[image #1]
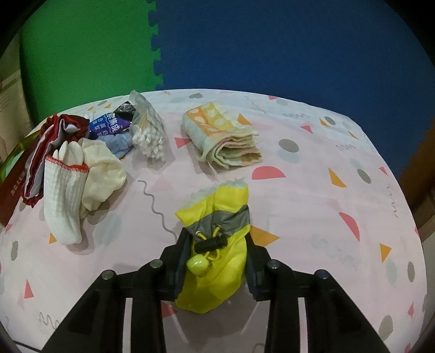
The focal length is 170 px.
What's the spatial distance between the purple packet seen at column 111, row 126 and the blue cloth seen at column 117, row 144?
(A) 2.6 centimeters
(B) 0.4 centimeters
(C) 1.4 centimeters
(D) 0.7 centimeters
A
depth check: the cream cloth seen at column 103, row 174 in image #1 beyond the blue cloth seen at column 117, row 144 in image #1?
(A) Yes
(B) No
B
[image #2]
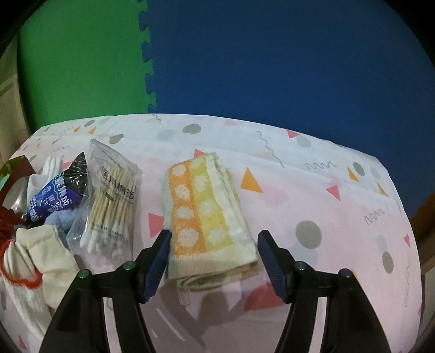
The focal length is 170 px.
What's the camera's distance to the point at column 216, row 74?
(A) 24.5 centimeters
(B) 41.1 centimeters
A
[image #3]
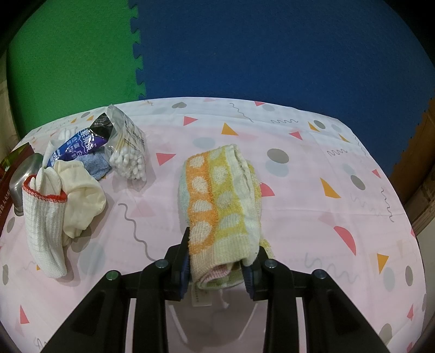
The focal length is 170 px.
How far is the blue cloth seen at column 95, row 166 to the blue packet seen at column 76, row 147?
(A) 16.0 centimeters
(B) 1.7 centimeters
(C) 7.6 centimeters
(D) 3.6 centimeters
D
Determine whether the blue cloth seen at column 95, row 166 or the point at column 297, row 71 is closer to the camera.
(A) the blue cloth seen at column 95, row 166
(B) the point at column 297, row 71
A
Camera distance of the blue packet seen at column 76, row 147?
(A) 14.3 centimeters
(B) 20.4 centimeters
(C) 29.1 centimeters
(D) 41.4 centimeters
A
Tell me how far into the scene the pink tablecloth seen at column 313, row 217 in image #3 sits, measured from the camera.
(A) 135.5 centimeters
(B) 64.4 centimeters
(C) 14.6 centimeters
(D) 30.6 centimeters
C
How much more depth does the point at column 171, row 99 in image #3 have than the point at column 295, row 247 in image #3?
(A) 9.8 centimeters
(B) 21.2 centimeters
B
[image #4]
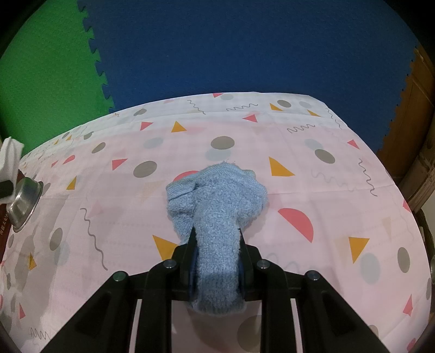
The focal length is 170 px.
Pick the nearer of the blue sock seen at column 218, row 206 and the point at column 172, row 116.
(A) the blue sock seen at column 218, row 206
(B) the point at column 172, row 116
A
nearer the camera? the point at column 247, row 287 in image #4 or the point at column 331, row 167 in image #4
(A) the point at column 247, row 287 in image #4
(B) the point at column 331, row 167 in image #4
A
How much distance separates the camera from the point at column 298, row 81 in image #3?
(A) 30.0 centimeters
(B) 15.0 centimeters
A
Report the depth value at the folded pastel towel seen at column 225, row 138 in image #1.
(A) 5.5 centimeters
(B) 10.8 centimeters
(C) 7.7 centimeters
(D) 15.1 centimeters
D
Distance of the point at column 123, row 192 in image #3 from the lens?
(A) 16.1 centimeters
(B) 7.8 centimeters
A
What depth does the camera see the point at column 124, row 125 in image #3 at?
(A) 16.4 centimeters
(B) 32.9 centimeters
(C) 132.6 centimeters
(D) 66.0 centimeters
A
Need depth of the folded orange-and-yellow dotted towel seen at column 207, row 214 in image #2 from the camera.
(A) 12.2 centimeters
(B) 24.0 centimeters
A
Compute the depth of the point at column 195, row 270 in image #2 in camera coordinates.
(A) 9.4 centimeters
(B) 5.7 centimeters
A
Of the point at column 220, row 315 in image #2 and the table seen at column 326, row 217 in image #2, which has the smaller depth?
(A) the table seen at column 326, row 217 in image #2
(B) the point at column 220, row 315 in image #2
B
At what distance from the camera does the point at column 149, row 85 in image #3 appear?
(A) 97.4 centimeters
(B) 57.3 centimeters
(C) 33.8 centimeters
C
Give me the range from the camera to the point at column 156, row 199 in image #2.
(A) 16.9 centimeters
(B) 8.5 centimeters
A
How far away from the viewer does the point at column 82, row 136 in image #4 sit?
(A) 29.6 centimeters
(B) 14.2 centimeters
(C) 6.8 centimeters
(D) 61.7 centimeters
A
